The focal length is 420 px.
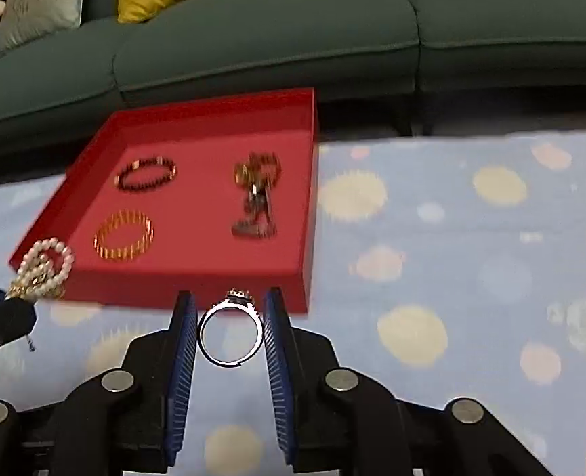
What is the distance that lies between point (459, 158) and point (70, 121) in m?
0.946

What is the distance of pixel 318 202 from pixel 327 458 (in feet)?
0.982

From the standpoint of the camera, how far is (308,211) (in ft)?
0.934

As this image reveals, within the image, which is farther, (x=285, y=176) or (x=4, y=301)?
(x=285, y=176)

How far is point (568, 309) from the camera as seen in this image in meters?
0.246

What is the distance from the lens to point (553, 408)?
203mm

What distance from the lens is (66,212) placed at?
1.191 feet

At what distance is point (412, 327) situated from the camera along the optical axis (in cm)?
26.3

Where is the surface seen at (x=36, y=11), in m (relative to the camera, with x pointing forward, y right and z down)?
(1.040, -0.837, -0.746)

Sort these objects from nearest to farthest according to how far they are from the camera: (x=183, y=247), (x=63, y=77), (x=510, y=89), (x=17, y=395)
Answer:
(x=17, y=395) < (x=183, y=247) < (x=63, y=77) < (x=510, y=89)

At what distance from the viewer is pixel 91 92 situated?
880mm

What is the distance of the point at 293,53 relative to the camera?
0.811 m

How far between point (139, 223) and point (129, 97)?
65.5cm

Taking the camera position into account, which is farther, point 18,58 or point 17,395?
point 18,58

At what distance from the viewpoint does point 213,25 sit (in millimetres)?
852

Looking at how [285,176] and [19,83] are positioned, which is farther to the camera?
[19,83]

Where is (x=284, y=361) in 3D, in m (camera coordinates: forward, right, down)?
(0.091, -0.001, 0.028)

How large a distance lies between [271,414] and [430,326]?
11.5 centimetres

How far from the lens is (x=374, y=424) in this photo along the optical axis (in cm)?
6.8

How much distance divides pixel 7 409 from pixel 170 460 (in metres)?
0.032

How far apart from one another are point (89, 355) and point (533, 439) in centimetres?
30.3

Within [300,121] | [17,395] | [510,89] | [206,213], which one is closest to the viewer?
[17,395]

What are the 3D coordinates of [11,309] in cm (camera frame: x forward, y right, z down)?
(14.7, -11.8, 3.4)
